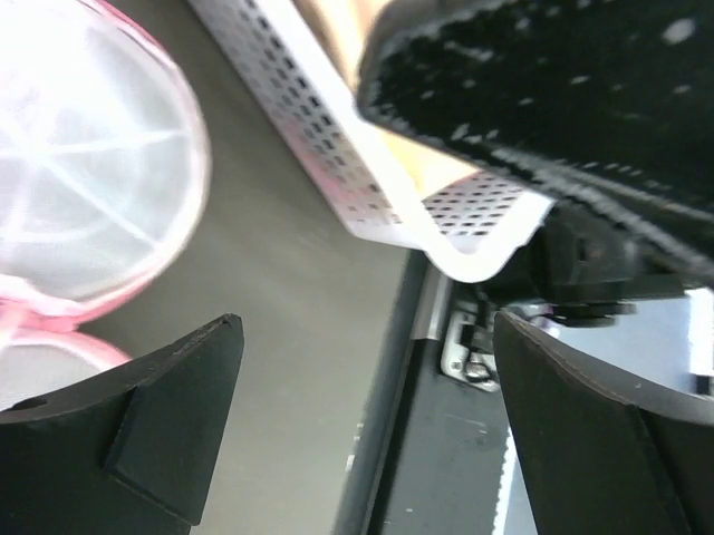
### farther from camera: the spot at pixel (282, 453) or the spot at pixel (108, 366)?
the spot at pixel (282, 453)

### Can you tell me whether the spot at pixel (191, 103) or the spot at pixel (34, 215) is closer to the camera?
the spot at pixel (34, 215)

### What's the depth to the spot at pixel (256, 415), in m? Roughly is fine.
0.26m

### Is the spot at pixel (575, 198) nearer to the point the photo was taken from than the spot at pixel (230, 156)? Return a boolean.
true

